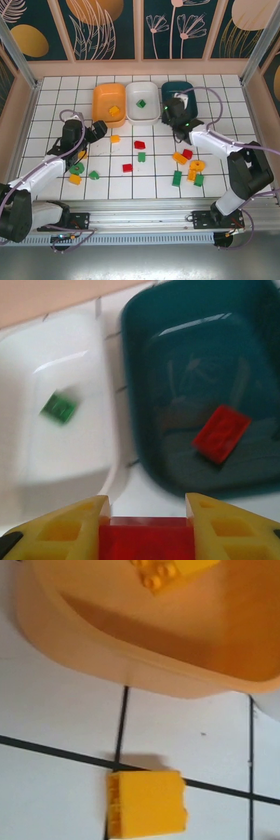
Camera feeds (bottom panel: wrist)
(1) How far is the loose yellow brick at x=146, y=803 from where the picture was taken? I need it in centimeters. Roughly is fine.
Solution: ~22cm
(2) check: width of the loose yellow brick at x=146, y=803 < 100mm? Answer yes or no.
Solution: Yes
